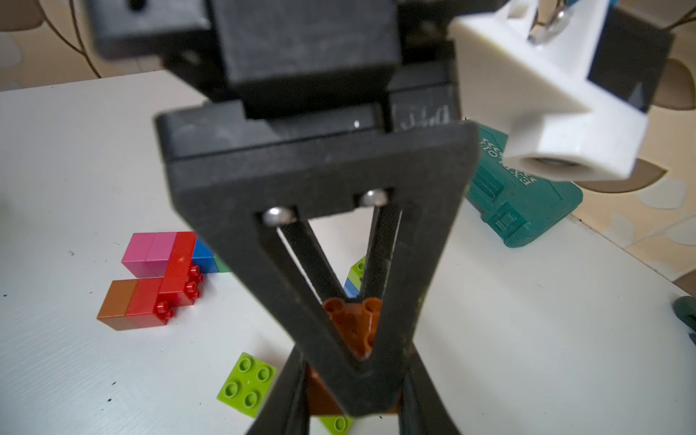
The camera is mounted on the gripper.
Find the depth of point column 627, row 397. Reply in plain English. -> From where the picture was taken, point column 627, row 397 is about 28.2 centimetres away.
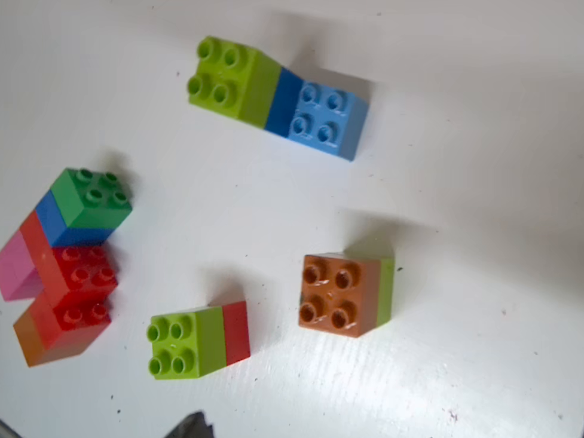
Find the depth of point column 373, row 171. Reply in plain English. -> From where the picture was taken, point column 373, row 171 is about 21.2 centimetres away.
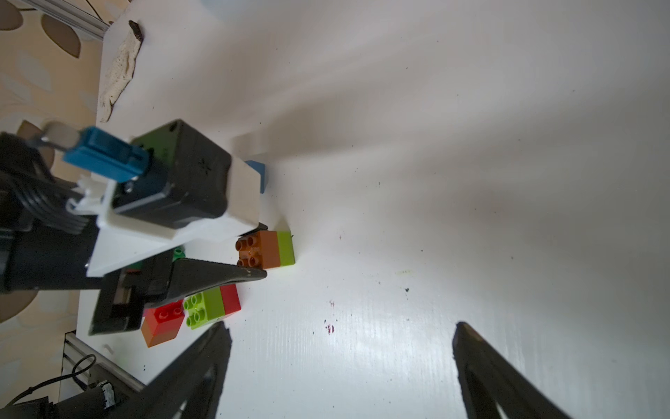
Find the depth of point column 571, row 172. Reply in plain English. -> From where the picture was taken, point column 571, row 172 is about 13.5 centimetres away.
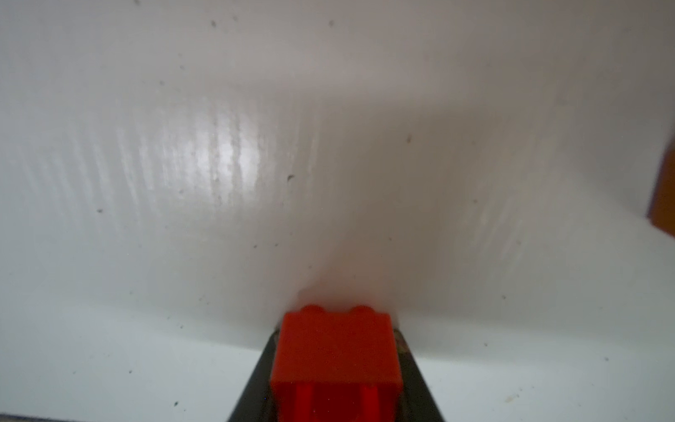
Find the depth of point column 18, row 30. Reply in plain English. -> From where the picture was taken, point column 18, row 30 is about 5.3 centimetres away.
